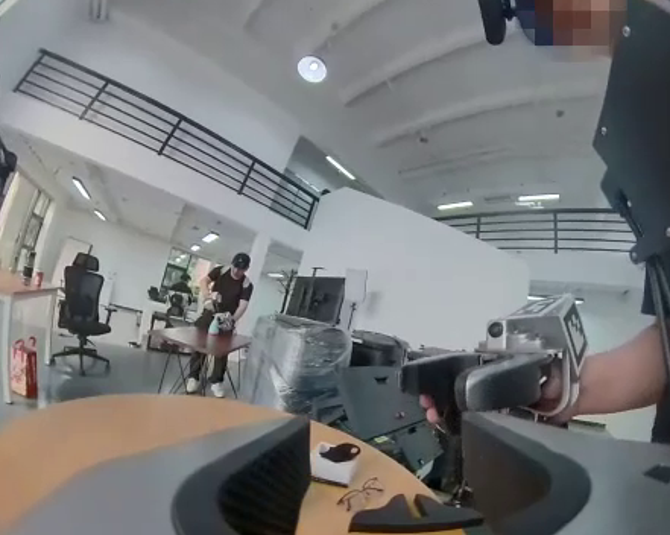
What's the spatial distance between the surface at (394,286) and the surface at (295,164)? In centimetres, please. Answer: Just about 691.1 centimetres.
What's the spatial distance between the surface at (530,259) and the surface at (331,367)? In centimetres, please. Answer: Just about 485.1 centimetres.
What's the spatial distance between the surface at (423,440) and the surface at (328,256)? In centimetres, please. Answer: Just about 473.1 centimetres.
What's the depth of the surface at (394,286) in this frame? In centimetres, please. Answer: Somewhere near 391.2 centimetres.
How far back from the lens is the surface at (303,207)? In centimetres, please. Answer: The depth is 682.0 centimetres.
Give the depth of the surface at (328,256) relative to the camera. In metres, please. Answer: Estimated at 5.591 metres.
